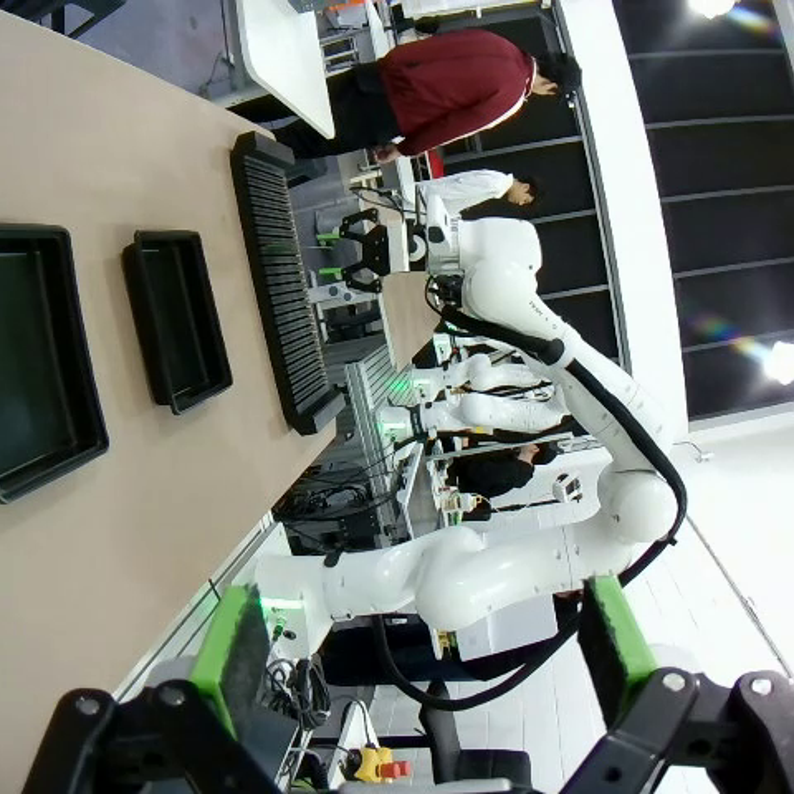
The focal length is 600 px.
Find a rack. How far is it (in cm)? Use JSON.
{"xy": [283, 282], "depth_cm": 94.4}
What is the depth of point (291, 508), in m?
2.366
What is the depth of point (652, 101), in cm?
447.0
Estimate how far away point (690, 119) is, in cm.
446.2
